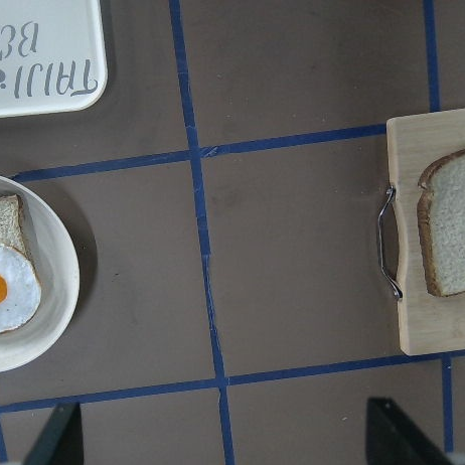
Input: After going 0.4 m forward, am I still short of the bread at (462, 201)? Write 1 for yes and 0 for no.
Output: 0
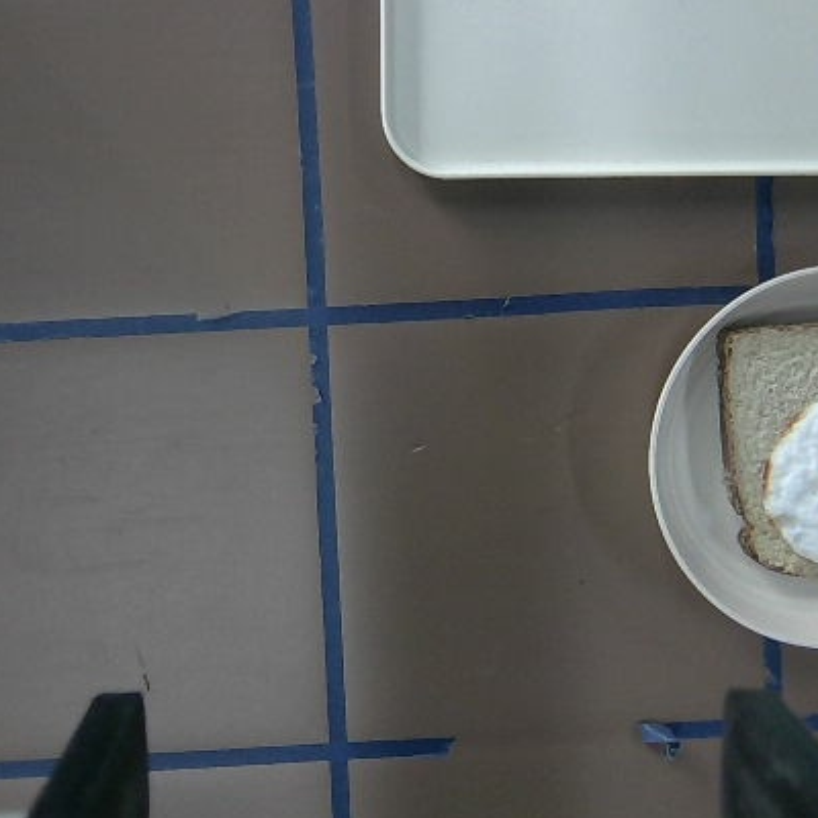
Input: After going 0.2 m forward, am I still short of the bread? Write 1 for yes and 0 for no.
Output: 1
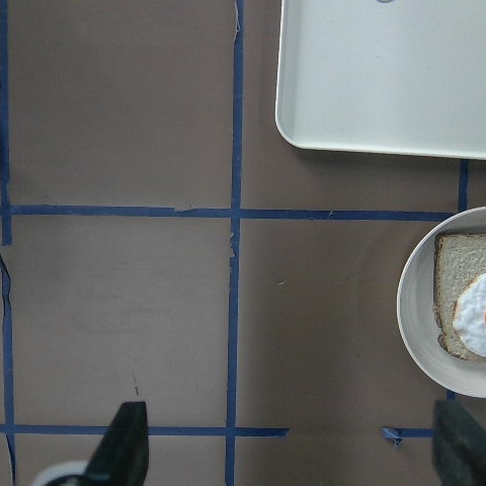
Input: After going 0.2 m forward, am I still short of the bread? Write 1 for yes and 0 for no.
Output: 1
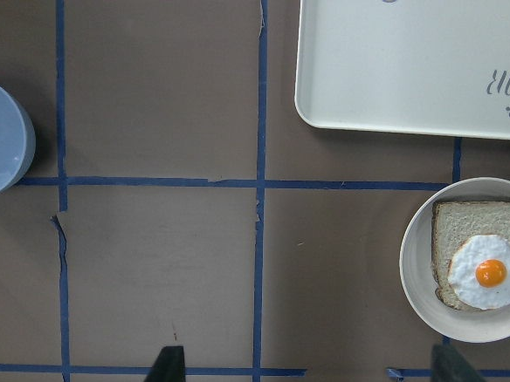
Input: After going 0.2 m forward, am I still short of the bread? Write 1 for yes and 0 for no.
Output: 1
